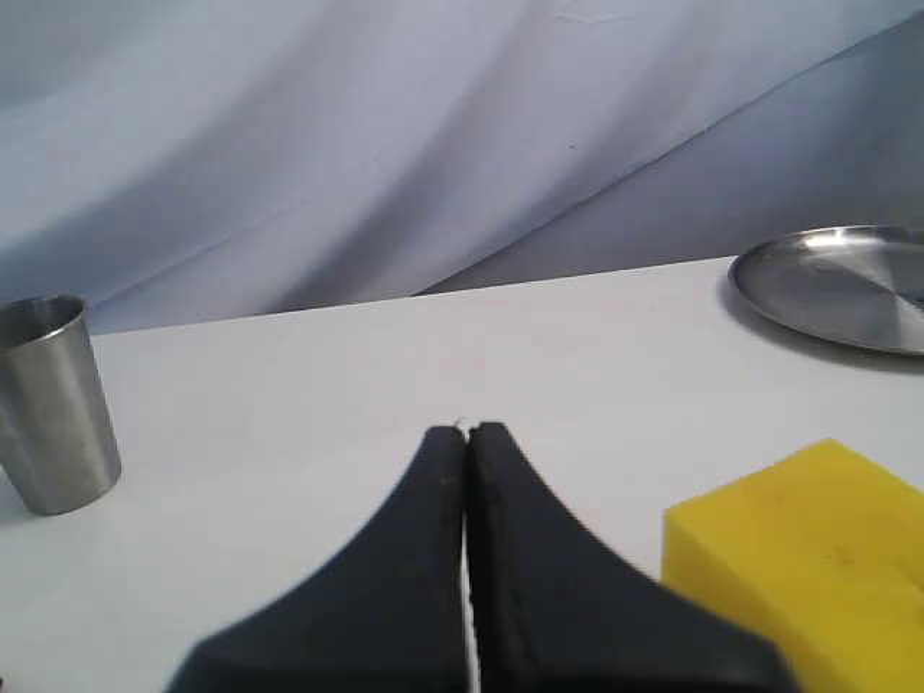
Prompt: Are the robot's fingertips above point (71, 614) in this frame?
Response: yes

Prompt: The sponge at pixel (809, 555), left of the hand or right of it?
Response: right

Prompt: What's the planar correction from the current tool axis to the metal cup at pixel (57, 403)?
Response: 23.7 cm left and 12.4 cm down

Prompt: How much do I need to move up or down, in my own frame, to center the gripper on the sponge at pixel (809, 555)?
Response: 7.9 cm down

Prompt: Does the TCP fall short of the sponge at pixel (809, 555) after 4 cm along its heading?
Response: yes

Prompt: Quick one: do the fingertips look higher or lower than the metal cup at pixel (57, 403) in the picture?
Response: lower

